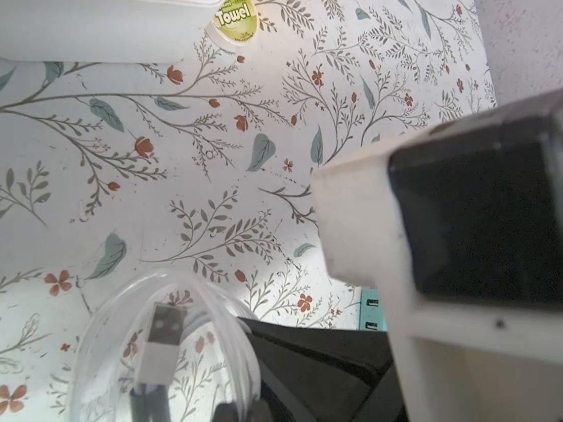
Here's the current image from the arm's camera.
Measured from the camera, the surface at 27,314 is 153 millimetres away.
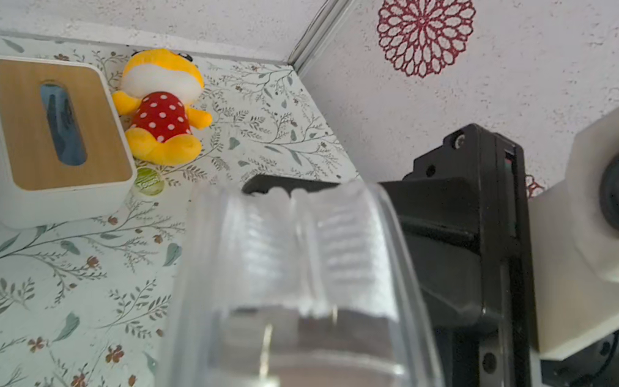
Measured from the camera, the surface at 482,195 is 135 millimetres away.
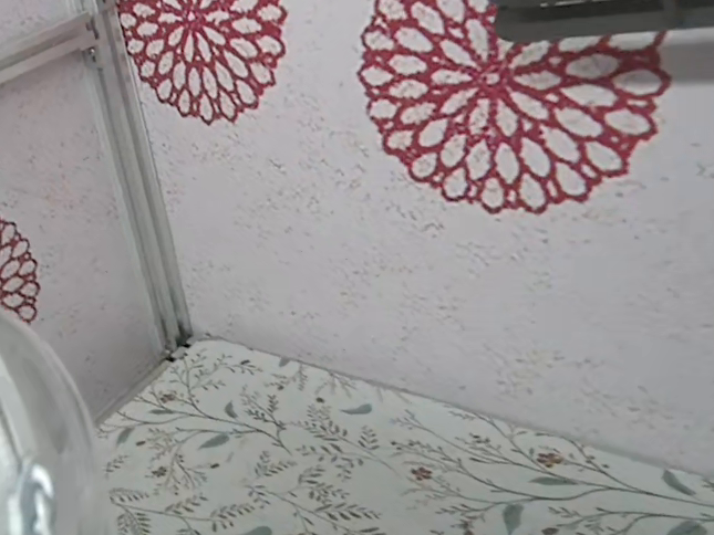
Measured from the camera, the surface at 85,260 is 807 millimetres away.
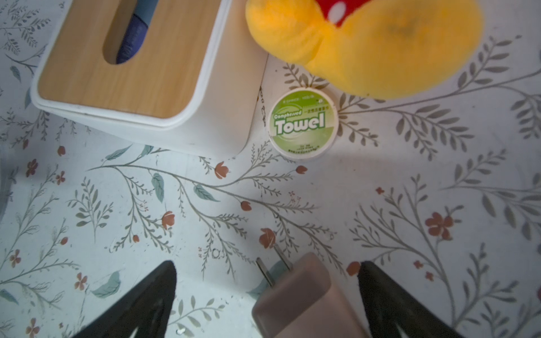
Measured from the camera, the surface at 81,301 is 147 millimetres away.
